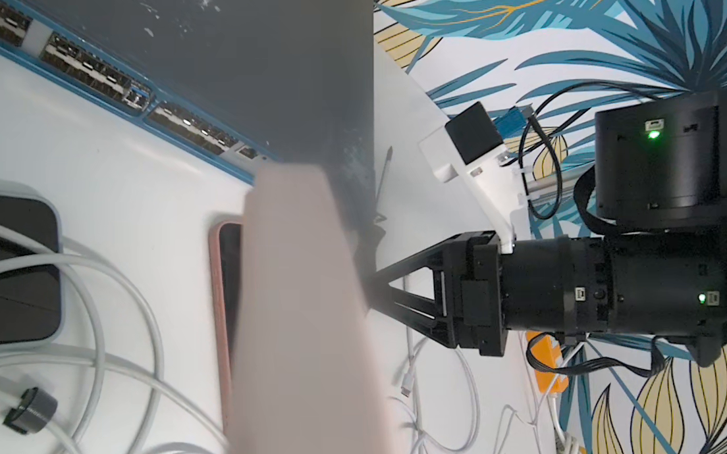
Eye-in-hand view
1. At what distance from the camera does point (31, 267) appear? Spell it out.
one hundred ninety-six millimetres
2. From where this photo was taken, how far away is point (502, 16)? Spell it out.
six hundred nineteen millimetres
3. Using depth, how far is point (502, 16) from point (323, 47)? Spell it out.
three hundred eleven millimetres
4. In this picture, how far from the camera is point (323, 47)? Spell it out.
four hundred four millimetres
5. is point (586, 312) more distant from the lens than point (388, 90)
Answer yes or no.
no
